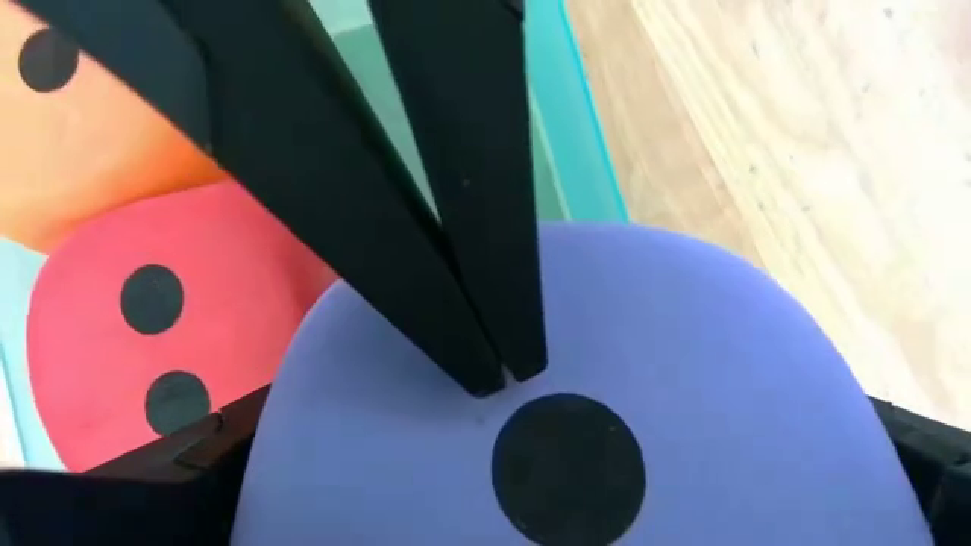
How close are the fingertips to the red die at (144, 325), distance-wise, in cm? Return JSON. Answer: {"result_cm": 10.4}
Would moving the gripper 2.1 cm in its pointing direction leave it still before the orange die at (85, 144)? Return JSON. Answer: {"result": true}
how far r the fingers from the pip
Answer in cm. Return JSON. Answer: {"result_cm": 4.6}
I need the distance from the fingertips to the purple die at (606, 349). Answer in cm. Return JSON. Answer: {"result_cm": 4.4}
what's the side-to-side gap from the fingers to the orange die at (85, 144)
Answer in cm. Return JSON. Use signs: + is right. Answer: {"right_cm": -11.8}
